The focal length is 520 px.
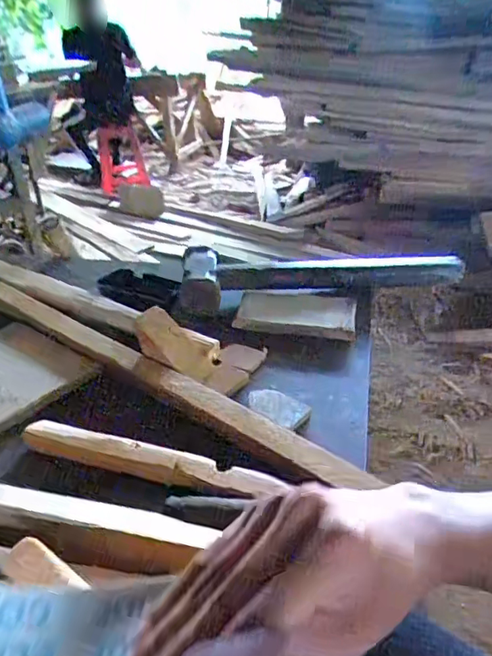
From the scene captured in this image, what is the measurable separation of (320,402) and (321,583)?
28.9 centimetres

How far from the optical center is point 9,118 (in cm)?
193.0

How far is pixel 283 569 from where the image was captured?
19.7 centimetres

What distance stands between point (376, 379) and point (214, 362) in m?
1.341

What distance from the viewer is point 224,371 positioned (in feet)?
1.695

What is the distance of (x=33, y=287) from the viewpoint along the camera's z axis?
2.149 feet

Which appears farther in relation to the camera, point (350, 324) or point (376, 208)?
point (376, 208)

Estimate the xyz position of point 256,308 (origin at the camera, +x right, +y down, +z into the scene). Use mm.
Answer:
(12, -23, 611)

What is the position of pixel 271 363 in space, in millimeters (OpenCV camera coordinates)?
(26, 36, 534)

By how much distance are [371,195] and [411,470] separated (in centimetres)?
166.1

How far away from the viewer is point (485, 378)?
1.628 metres

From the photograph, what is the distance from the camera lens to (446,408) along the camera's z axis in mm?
1639

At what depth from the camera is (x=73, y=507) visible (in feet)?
1.170

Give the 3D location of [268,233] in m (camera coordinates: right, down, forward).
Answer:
(0.122, -0.509, 2.812)

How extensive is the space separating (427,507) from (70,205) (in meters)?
2.579

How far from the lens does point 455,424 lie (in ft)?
5.151

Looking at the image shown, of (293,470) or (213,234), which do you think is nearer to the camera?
(293,470)

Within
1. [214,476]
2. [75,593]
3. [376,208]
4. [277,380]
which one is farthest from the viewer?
[376,208]

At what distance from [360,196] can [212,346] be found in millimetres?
2412

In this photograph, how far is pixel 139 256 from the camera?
2.497 m

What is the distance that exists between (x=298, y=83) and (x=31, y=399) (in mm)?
2483

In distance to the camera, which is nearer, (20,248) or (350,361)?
(350,361)

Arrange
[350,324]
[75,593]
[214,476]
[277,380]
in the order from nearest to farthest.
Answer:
[75,593] → [214,476] → [277,380] → [350,324]
